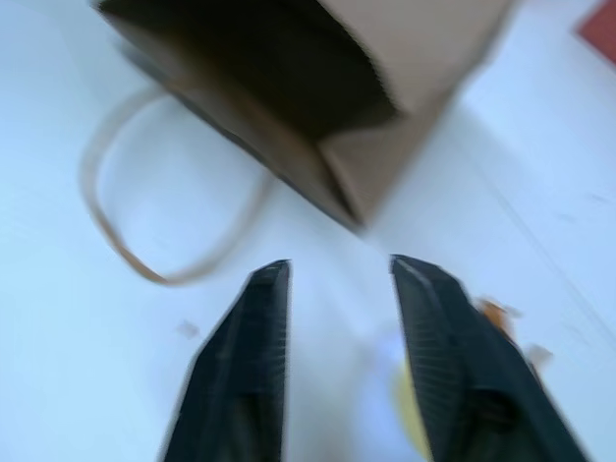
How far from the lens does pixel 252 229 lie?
206 millimetres

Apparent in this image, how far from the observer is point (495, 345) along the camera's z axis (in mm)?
65

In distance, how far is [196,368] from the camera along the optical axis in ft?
0.216

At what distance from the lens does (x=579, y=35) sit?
481mm

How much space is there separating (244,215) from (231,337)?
14.4 cm

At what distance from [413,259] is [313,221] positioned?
0.122 metres

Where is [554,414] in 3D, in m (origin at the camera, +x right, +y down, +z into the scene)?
(0.038, 0.028, 0.059)

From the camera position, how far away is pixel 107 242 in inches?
6.96

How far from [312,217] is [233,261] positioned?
53 mm

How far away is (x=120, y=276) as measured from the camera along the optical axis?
0.172m

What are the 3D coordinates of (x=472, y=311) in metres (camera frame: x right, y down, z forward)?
(0.030, 0.015, 0.071)

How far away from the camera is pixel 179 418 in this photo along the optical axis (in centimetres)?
6.0

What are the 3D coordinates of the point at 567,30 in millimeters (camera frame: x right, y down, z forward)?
(322, -248, 477)

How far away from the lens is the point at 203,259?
190 mm

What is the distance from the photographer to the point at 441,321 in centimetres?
6.9
